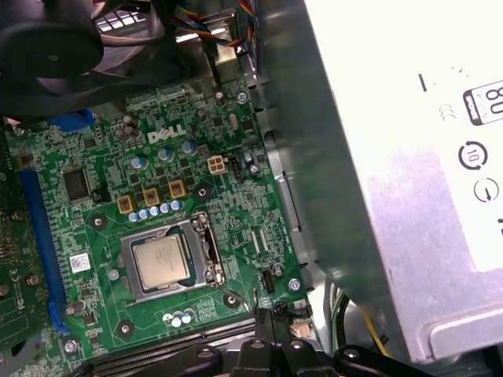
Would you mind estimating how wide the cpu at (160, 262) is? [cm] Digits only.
3.3
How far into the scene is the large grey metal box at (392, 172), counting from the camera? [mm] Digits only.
70
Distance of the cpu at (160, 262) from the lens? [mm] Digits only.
206
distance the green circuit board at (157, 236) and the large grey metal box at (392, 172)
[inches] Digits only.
6.8
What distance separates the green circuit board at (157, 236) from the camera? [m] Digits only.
0.209
